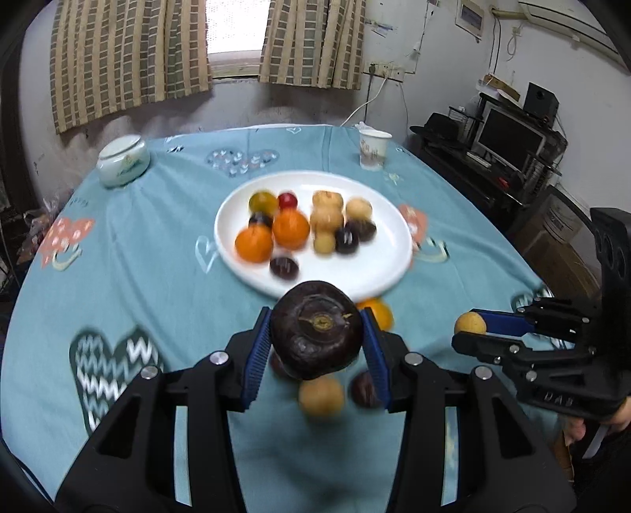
Could you check if point 207,388 is closer to the camera than 3 cm?
=> No
Quick one: point 279,188 or point 195,221, which is farther out from the camera?
=> point 279,188
I'd like the distance from the camera to point 465,292. I need it in cm.
=> 27.9
How far does the camera sit from point 443,89 in cm?
=> 108.0
